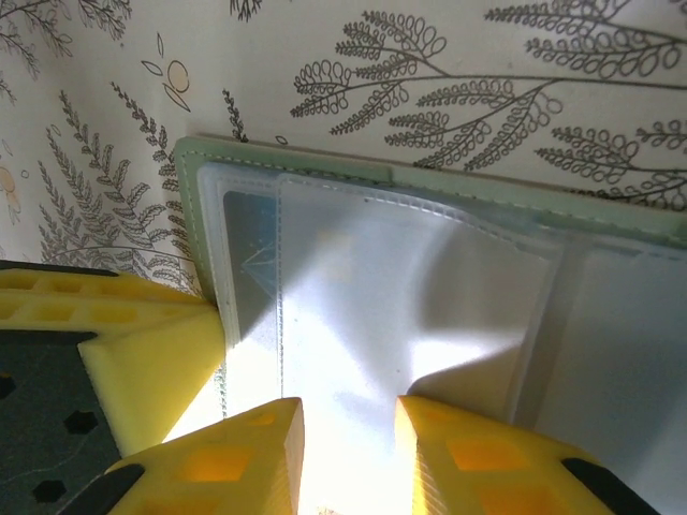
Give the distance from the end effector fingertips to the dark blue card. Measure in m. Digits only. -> 0.045
